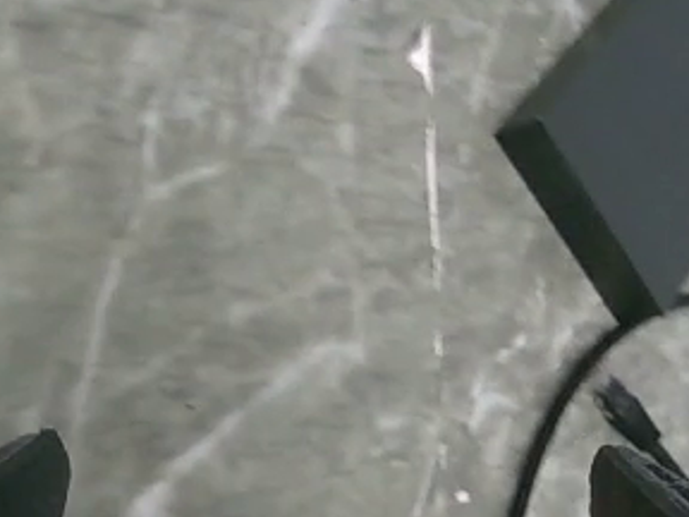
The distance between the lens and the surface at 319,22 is 32.8 cm.
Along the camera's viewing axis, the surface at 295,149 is 31.6 cm out.
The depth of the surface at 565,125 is 35.5 cm.
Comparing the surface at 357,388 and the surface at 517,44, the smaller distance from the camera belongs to the surface at 357,388.
